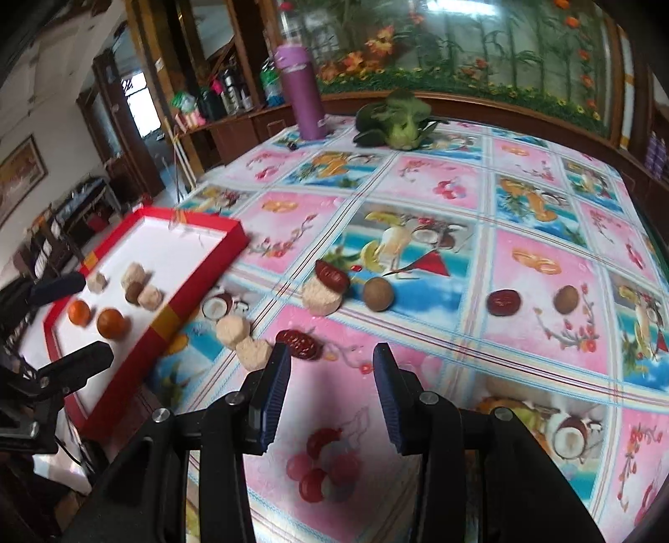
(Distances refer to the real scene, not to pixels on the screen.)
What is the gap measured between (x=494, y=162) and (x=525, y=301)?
10.84 inches

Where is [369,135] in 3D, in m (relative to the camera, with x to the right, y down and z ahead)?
(0.063, -0.243, 0.372)

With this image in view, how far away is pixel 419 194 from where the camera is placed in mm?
272

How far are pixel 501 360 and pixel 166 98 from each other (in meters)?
2.399

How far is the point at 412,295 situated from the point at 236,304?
14.2 centimetres

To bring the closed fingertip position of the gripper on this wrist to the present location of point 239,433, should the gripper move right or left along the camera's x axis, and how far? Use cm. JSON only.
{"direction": "left", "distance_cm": 2.8}

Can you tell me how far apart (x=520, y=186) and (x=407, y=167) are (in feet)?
0.542

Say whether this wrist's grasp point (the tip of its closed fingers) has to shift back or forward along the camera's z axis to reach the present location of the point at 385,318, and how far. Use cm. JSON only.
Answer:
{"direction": "forward", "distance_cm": 4.5}

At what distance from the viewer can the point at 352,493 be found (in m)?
0.102

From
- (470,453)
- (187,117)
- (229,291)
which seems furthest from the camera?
(187,117)

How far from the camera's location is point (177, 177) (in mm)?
1883

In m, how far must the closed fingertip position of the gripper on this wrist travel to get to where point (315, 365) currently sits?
0.037

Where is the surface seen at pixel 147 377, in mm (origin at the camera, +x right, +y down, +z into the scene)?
(-156, 81, 166)

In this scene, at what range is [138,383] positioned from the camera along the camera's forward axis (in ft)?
0.523

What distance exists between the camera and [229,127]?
1309 mm

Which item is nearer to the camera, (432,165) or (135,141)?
(432,165)

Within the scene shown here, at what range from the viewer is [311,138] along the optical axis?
1.568 ft

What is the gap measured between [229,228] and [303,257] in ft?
0.309

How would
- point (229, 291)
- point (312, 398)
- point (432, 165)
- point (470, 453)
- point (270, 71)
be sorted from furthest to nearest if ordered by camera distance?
point (270, 71) > point (432, 165) > point (229, 291) > point (312, 398) > point (470, 453)

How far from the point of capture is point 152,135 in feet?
10.716

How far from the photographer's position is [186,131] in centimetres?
149.0

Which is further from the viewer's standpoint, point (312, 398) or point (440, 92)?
point (440, 92)

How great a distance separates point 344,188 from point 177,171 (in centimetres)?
225.8

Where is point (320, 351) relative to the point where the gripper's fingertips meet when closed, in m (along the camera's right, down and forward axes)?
(-0.008, 0.009, 0.037)

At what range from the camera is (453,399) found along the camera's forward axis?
12.7 centimetres

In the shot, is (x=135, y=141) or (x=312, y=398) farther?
(x=135, y=141)

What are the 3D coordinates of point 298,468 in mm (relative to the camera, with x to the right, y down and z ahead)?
(-18, 104, 115)
